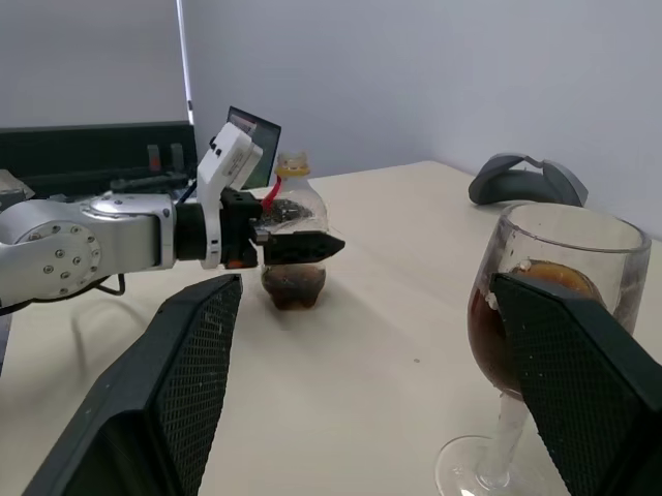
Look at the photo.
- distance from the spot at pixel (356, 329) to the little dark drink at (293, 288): 7 centimetres
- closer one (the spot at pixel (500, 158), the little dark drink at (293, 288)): The little dark drink at (293, 288)
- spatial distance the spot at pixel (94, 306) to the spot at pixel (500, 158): 57 centimetres
